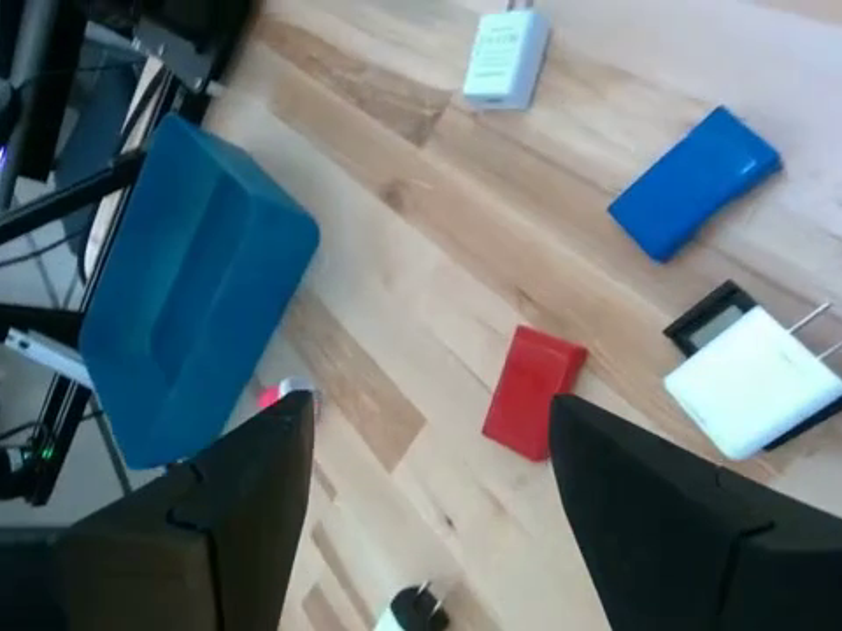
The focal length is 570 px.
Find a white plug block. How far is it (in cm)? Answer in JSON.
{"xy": [756, 379], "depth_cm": 20.2}
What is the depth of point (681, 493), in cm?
6.7
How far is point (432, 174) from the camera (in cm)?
36.6
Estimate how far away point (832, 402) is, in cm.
19.9
